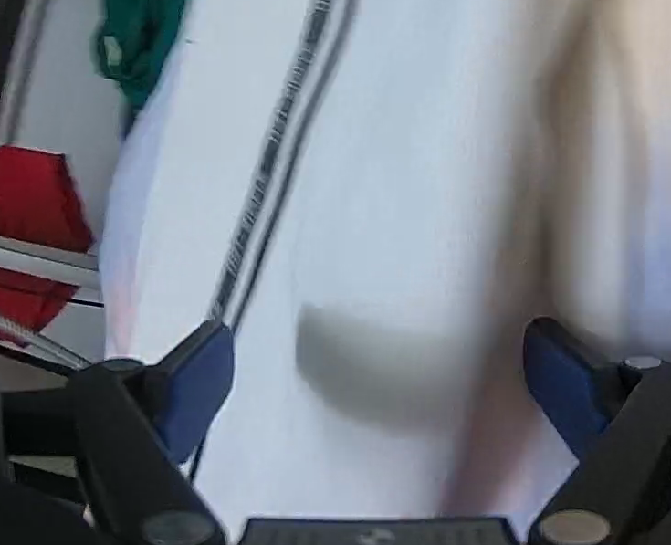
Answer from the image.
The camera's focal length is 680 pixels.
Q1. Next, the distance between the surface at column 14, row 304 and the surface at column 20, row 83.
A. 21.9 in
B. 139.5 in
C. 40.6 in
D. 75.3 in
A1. A. 21.9 in

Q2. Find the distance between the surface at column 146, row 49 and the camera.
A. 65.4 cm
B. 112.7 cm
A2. B. 112.7 cm

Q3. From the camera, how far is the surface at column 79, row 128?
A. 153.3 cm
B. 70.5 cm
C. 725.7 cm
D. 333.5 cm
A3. A. 153.3 cm

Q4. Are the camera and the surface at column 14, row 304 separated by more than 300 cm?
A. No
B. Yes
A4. A. No

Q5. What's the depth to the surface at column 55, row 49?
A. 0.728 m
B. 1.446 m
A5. B. 1.446 m

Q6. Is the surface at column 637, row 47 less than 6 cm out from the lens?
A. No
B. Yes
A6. A. No

